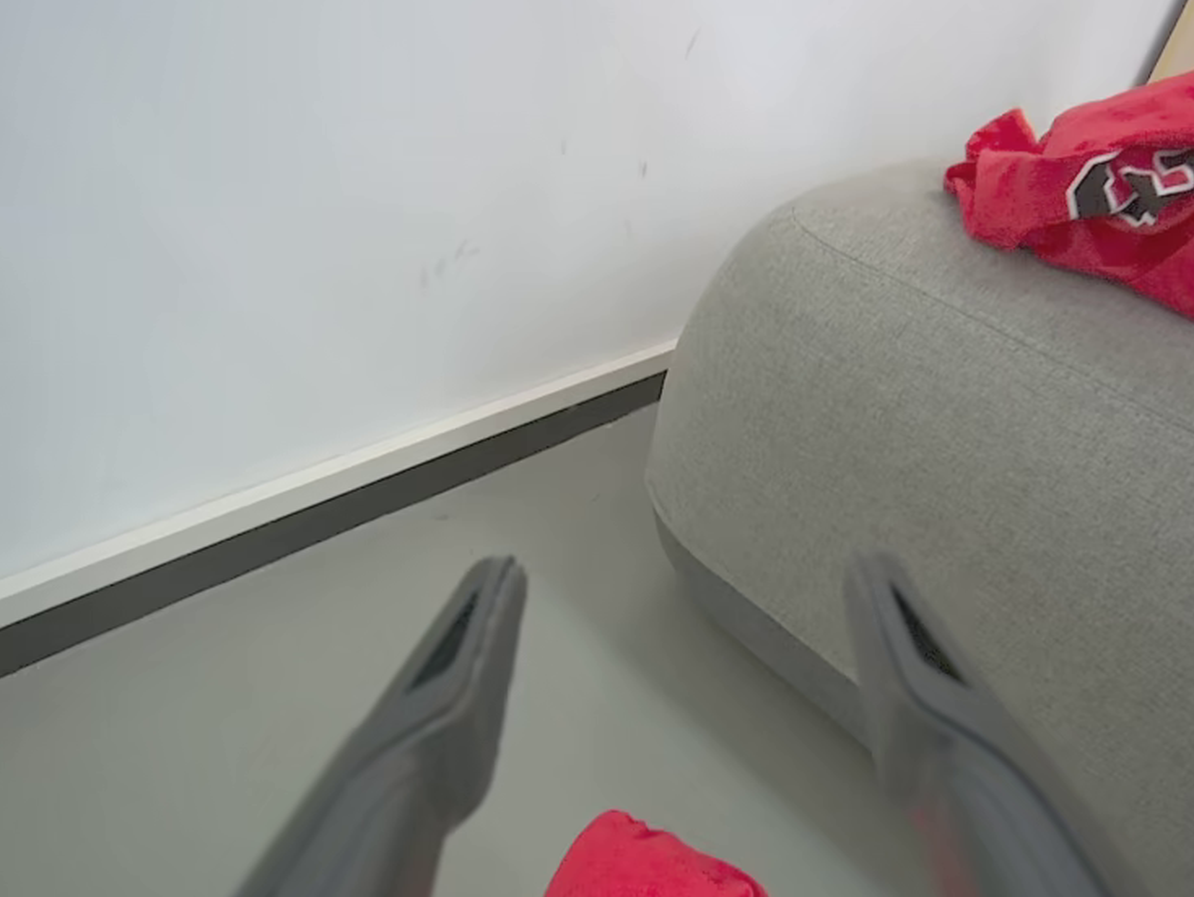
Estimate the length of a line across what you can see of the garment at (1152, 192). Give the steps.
Actual size ≈ 10.7 cm
Endpoints: (1125, 94), (1186, 315)
Size in pixels = √((1186 − 1125)² + (315 − 94)²) = 229 px
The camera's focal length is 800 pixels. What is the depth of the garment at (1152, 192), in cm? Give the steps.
Depth = focal length × actual size ÷ size in pixels = 800 × 10.7 ÷ 229 = 37.4 cm
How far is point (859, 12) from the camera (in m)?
0.739
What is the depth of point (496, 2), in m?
0.484
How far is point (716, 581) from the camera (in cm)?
54.3
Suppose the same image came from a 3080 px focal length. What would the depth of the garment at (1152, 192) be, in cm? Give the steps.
Depth = focal length × actual size ÷ size in pixels = 3080 × 10.7 ÷ 229 = 143.9 cm
